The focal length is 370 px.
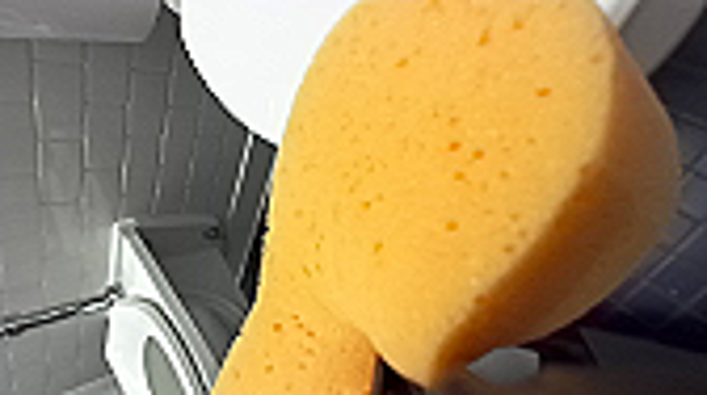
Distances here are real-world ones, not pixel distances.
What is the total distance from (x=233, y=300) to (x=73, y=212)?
1.451ft

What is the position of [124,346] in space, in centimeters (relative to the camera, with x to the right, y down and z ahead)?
(-51.7, 34.5, 86.1)

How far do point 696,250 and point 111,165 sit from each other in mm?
1062

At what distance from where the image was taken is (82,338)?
105.1 centimetres

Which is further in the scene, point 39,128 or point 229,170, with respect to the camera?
point 229,170

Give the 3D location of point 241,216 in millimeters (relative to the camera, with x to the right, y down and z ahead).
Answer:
(-330, 51, 1196)

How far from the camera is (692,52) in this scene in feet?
1.51

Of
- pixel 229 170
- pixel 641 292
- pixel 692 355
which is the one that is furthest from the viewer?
pixel 229 170

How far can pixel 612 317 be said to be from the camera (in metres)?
0.58

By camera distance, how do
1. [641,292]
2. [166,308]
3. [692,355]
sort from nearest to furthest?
1. [692,355]
2. [641,292]
3. [166,308]

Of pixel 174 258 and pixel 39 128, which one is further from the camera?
pixel 174 258

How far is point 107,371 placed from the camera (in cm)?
120.1

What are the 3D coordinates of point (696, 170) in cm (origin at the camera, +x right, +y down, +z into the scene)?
(45.9, -4.0, 47.4)

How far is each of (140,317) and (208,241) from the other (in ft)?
1.17

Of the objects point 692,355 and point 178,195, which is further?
point 178,195

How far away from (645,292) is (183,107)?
37.40 inches

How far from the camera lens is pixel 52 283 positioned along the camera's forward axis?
0.90 m

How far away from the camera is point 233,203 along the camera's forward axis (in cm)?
113.7

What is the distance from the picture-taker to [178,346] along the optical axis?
712 millimetres

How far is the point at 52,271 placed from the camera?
34.48 inches

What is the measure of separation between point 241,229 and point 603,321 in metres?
1.00

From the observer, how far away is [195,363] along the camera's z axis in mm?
705

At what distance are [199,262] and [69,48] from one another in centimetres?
63.0
